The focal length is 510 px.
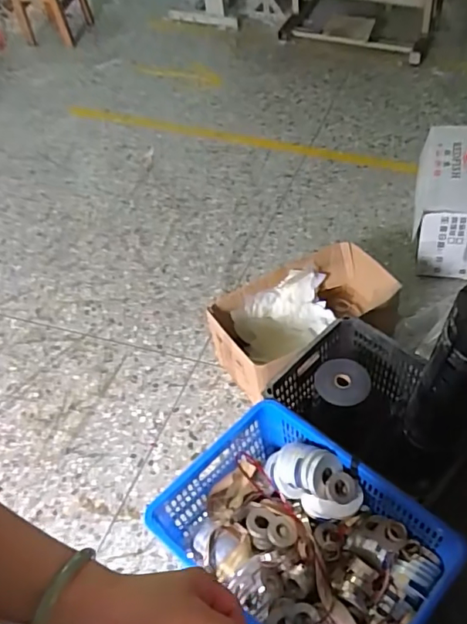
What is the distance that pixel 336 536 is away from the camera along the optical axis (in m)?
1.126

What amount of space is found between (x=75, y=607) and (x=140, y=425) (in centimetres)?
126.5

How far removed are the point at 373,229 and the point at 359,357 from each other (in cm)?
86.8

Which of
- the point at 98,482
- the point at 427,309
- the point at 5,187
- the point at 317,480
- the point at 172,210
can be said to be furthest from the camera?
the point at 5,187

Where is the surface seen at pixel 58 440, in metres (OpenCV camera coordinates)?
(-0.528, 0.412, 1.633)

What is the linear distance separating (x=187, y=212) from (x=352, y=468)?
4.947ft

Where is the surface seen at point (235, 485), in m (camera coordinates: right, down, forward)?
(0.008, 0.438, 1.226)

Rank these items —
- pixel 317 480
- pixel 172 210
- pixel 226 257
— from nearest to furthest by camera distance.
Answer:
1. pixel 317 480
2. pixel 226 257
3. pixel 172 210

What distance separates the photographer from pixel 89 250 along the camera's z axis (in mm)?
2209

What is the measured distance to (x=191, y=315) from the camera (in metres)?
1.900

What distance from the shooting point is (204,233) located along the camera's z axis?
7.306ft

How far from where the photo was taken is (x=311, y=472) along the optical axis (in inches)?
42.74

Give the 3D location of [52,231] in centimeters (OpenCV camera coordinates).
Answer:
(-70.3, -29.0, 230.7)

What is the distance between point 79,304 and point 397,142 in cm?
169.9

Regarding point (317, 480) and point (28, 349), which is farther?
point (28, 349)

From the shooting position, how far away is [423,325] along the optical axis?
169.1cm

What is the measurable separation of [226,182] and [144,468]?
4.777 ft

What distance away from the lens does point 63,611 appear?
36.2cm

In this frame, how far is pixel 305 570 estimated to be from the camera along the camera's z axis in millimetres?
1067

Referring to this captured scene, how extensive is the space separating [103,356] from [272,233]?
853 millimetres

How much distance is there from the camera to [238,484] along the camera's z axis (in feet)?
4.025

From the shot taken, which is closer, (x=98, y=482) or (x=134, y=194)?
(x=98, y=482)

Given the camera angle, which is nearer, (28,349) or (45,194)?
(28,349)
